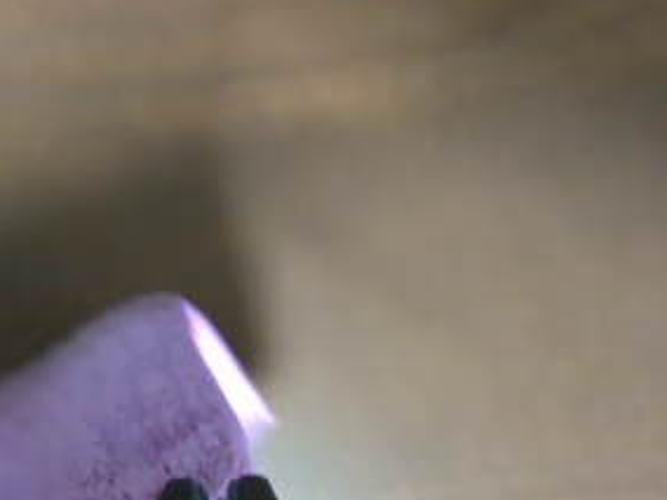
**Question:** How far away does the point at (64, 99) sit from the point where this was shot?
**Answer:** 29.8 cm.

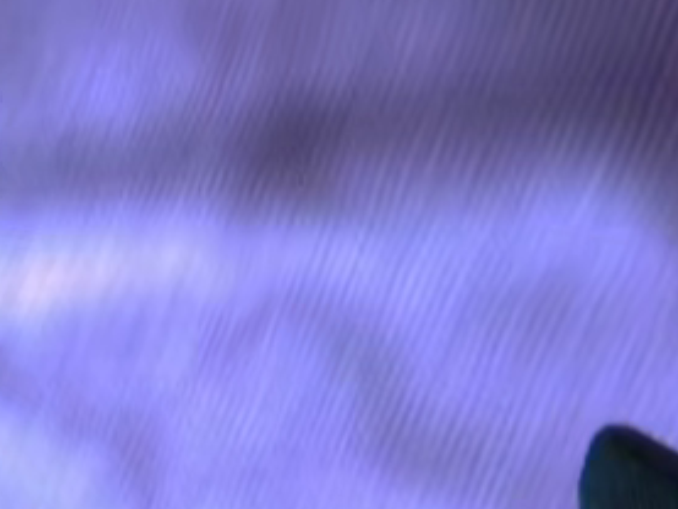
**Question:** How far away does the point at (468, 108) sit from the point where this was shot?
**Answer:** 14.3 cm.

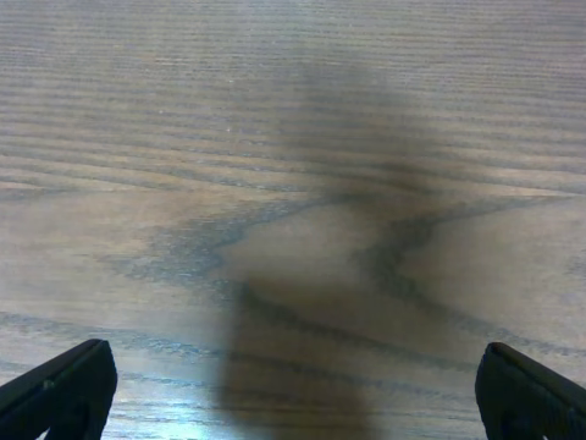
**Question:** How far away does the point at (554, 60) sit from the point where this was shot?
**Answer:** 21.8 cm.

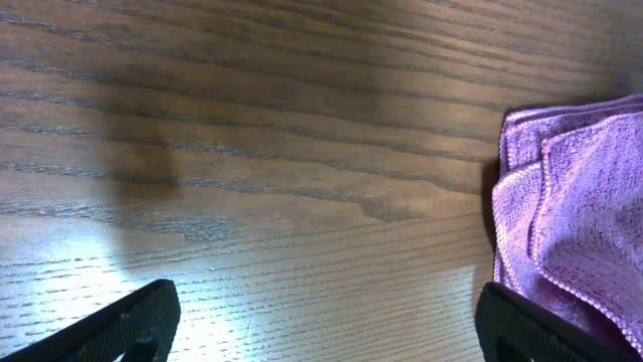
**Question:** How far away does the point at (428, 289) sit from the point where this was shot?
**Answer:** 18.2 cm.

